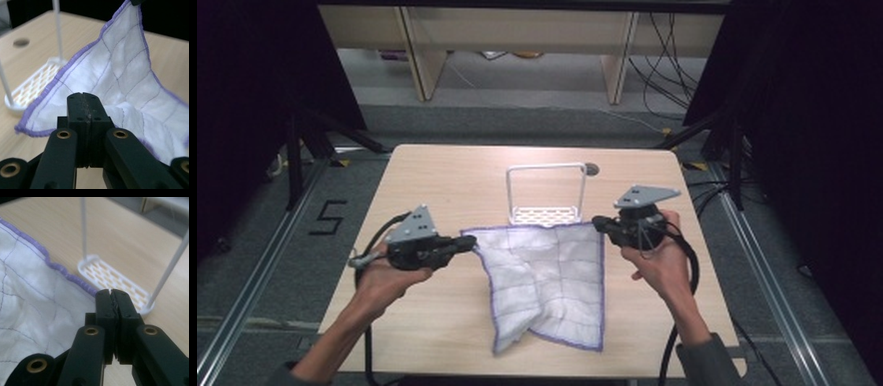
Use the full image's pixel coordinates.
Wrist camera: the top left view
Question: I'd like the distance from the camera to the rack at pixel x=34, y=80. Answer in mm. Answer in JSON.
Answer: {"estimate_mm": 350}

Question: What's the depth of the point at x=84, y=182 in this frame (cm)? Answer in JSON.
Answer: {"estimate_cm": 23.4}

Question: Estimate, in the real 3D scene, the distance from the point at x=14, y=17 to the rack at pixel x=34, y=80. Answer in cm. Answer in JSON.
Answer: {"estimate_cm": 125.8}

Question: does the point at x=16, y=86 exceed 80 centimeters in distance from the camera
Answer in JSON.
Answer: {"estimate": false}

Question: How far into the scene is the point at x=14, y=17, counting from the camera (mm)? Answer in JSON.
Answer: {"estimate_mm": 1318}

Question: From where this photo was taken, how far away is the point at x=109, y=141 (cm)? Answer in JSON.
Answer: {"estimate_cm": 7.0}

